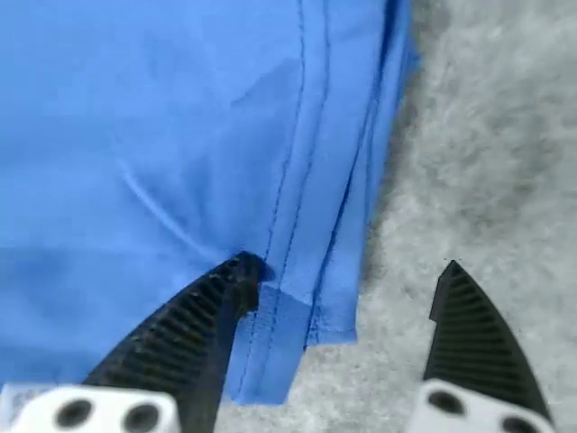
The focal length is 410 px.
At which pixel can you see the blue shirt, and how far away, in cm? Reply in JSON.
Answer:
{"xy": [163, 135], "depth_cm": 11.6}

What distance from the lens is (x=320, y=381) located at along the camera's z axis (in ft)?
0.516

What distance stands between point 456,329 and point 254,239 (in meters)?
0.060

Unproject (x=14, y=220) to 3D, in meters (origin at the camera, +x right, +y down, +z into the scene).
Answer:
(-0.081, 0.003, 0.125)

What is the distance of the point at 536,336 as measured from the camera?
14.1 centimetres

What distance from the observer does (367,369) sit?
0.501 feet

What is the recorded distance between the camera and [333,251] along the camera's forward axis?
0.125 m

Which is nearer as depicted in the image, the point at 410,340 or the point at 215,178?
the point at 215,178

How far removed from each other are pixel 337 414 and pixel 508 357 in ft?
0.318

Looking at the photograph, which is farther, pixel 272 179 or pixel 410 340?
pixel 410 340

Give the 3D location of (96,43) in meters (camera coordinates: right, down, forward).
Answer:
(-0.048, -0.043, 0.106)

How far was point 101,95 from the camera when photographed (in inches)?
4.39

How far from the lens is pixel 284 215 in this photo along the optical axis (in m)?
0.120

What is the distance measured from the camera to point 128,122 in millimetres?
115

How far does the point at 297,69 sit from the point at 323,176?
2.9cm

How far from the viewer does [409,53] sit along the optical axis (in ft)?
0.332

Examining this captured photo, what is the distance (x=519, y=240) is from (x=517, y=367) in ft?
0.168
